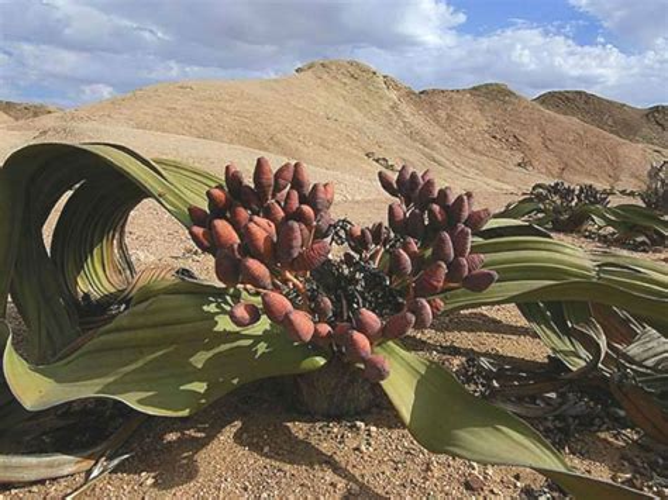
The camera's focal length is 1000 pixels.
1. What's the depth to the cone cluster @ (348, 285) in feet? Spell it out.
four feet
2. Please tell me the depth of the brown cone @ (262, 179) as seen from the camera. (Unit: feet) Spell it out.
four feet
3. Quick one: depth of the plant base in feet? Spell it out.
four feet
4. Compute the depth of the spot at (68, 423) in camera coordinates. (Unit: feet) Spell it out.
four feet
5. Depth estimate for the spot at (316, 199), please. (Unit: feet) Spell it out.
four feet
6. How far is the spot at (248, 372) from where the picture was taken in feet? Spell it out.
four feet
